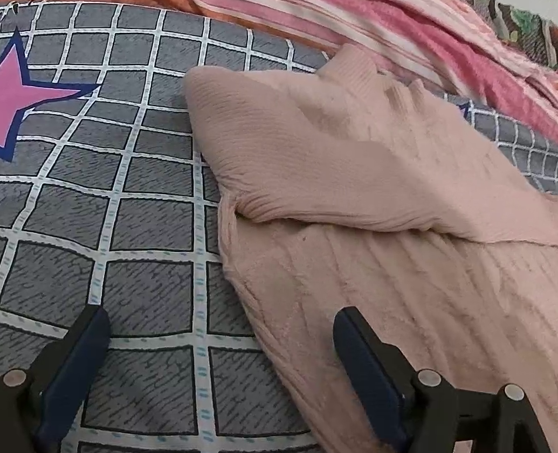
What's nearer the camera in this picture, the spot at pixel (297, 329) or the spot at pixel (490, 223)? The spot at pixel (297, 329)
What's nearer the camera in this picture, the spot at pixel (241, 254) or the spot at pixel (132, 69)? The spot at pixel (241, 254)
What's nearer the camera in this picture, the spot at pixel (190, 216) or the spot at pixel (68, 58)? The spot at pixel (190, 216)
